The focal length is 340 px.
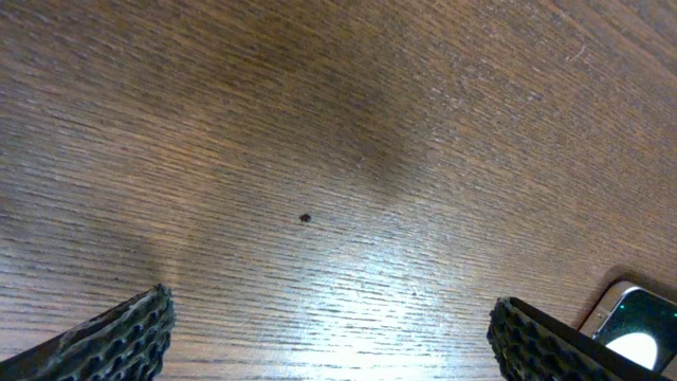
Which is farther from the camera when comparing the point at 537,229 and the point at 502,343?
the point at 537,229

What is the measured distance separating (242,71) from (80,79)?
3.8 centimetres

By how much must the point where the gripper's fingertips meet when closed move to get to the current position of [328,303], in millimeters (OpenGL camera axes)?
(-3, -6, -26)

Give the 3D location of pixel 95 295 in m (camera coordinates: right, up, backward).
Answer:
(-0.070, -0.030, -0.098)

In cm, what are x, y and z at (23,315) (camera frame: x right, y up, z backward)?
(-8.7, -3.4, -9.4)

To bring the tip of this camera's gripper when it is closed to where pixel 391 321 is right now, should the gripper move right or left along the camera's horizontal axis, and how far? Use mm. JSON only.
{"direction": "right", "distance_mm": 21}

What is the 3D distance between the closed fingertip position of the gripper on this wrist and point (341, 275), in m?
0.025

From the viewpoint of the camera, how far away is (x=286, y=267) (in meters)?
0.112

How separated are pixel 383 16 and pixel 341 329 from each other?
0.106 metres

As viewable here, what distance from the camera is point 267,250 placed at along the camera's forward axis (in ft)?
0.356

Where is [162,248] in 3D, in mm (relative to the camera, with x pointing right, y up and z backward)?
(-51, -16, -99)

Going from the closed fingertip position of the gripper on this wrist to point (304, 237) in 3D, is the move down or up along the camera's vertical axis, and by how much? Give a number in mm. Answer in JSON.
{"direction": "up", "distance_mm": 19}

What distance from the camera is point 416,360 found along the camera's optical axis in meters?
0.143

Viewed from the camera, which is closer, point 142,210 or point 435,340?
point 142,210

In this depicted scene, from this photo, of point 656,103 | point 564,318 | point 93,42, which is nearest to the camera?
point 93,42

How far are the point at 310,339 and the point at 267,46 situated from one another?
3.87 inches

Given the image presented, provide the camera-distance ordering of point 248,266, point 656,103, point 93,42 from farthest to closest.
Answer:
point 656,103 > point 248,266 > point 93,42

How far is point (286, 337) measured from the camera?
0.121 m

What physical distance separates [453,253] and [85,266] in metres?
0.120

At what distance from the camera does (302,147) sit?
0.102 meters

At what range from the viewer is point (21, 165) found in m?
0.083

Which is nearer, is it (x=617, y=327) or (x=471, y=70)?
(x=471, y=70)

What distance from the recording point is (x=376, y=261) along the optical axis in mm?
122

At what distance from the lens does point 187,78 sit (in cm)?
8.8

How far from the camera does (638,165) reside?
0.146m

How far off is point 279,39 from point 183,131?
3.5 centimetres

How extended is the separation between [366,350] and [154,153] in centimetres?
10.3
